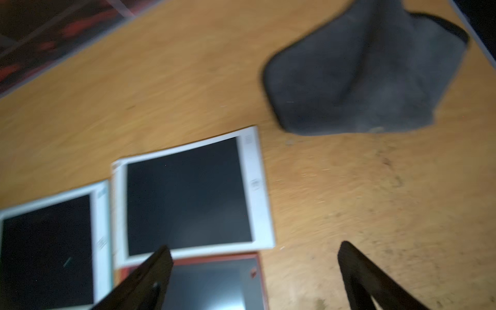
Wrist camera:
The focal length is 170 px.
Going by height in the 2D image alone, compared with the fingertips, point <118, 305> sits lower.
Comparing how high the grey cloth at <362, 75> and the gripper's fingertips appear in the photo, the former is higher.
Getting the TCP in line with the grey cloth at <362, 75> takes 0.13 metres to the right and 0.07 metres up.
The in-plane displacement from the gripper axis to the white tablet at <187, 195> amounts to 0.09 metres to the left and 0.08 metres down.
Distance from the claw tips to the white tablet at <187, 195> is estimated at 0.19 metres.
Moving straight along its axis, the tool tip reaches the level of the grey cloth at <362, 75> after 0.16 metres.
